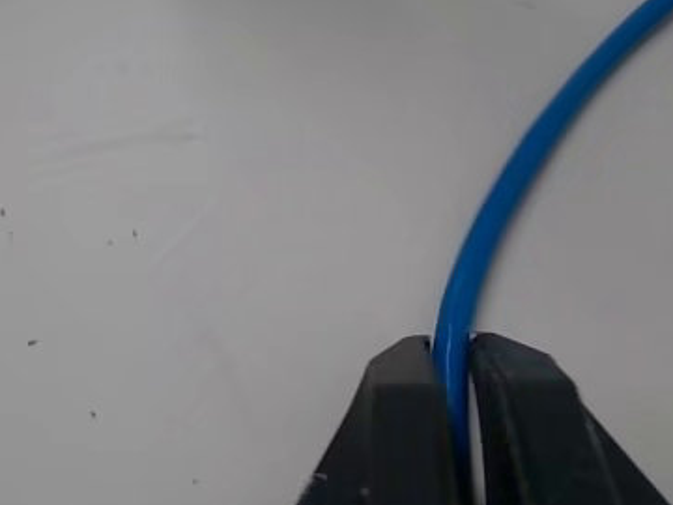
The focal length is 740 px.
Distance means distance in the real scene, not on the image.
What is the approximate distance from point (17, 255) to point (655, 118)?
108 millimetres

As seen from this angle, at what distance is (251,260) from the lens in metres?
0.113

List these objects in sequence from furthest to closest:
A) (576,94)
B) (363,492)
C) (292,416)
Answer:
(576,94)
(292,416)
(363,492)

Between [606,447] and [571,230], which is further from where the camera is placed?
[571,230]

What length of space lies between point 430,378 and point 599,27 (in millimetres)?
92

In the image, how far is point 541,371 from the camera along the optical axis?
7.8 cm

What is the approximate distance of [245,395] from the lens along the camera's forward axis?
0.329 ft

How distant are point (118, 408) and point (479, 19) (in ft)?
0.316

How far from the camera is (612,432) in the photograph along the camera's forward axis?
9.4cm

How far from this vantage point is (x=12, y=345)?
4.28 inches

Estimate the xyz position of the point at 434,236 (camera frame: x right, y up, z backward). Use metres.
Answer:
(0.015, 0.002, -0.112)

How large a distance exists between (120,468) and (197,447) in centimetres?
1.0

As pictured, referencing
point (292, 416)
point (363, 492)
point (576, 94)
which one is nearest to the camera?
point (363, 492)

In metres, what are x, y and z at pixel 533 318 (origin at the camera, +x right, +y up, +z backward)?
(0.028, -0.009, -0.103)

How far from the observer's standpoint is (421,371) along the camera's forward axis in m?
0.080

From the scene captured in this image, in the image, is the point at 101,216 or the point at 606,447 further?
the point at 101,216

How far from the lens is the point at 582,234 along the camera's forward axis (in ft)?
0.366

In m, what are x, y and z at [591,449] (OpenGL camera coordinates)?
(0.024, -0.019, -0.067)

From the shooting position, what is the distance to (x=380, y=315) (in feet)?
0.343

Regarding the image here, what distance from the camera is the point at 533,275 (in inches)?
4.22

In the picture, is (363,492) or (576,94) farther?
(576,94)

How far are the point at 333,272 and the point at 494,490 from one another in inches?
1.80
